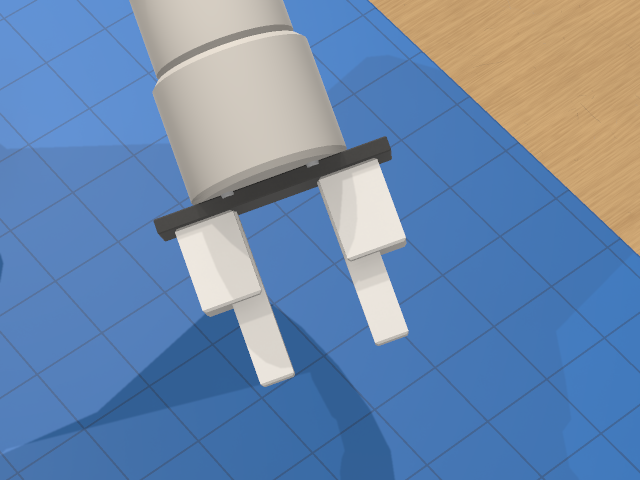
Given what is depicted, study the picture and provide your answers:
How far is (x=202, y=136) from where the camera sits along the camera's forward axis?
2.861 ft

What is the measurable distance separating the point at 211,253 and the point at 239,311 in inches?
0.95

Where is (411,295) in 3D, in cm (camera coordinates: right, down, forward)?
(4.1, 2.5, 104.5)

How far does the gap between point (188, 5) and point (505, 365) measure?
0.799 ft

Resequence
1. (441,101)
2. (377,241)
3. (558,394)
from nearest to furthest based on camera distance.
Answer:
(377,241) → (558,394) → (441,101)

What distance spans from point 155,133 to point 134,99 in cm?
2.2

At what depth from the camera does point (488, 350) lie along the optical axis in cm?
103.0

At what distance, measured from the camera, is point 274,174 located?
881 mm

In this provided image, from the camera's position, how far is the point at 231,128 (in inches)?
34.13

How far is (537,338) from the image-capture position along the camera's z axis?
40.73 inches

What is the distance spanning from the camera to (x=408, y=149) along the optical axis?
109.1cm

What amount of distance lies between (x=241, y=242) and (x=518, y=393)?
19.0 cm

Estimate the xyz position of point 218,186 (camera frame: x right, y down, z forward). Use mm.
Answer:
(-38, -20, 871)

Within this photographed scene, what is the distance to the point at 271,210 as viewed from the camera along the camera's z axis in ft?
3.51

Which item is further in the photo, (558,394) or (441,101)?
(441,101)

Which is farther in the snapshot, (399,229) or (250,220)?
(250,220)

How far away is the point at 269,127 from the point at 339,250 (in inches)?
7.82

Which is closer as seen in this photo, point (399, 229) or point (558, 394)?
point (399, 229)

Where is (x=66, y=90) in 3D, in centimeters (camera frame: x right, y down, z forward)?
(-11.9, -7.0, 110.3)

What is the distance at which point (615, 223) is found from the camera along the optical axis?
209.0 centimetres

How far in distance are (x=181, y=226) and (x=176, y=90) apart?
5.1 centimetres

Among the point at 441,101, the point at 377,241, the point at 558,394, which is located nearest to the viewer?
the point at 377,241

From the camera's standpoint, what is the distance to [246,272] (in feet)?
2.89
